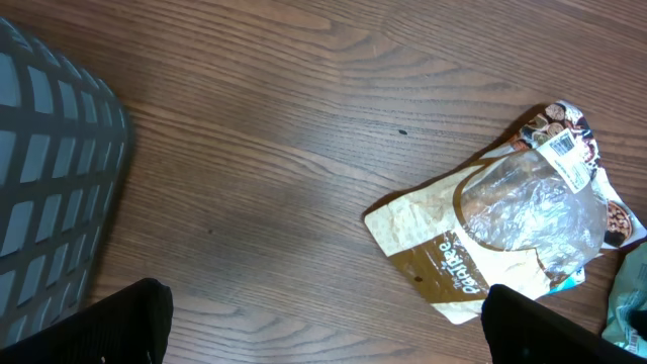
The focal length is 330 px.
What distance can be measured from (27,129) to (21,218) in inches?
1.95

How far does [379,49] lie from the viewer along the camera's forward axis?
0.311 m

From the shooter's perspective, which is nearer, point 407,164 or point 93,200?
point 93,200

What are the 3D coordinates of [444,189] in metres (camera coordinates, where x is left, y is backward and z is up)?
(-0.109, -0.301, -0.006)

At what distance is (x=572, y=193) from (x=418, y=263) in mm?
147

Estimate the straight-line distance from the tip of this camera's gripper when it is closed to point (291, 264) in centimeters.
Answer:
23.0

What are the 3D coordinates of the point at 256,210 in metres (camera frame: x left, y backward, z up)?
(0.065, -0.311, -0.026)

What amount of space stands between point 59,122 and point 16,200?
4.5 cm

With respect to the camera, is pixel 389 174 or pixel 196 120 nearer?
pixel 196 120

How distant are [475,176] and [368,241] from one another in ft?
0.383

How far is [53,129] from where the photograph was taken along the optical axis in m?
0.171

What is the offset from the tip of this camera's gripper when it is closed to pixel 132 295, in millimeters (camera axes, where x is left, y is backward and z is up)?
(47, 14, 5)

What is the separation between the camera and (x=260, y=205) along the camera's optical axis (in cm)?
31.1

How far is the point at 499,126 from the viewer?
0.330m

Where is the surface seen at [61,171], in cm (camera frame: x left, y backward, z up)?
(15.4, -18.9, 0.7)

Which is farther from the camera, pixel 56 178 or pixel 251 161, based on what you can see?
pixel 251 161

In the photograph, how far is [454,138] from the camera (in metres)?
0.326

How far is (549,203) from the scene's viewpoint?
0.927 feet

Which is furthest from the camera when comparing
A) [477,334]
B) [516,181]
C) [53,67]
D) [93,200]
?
[477,334]

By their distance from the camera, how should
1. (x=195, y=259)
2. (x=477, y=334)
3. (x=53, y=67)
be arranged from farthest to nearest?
(x=477, y=334) → (x=195, y=259) → (x=53, y=67)

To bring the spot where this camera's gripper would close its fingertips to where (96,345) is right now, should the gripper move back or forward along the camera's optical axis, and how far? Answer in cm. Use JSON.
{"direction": "back", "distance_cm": 2.7}

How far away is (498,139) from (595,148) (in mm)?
80

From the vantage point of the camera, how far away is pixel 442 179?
1.072 ft

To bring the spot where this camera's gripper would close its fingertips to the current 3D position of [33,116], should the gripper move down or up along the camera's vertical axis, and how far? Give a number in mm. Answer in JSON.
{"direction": "up", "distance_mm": 66}

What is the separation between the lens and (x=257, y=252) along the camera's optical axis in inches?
12.37

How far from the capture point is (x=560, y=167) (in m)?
0.285

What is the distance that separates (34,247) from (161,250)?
0.397 feet
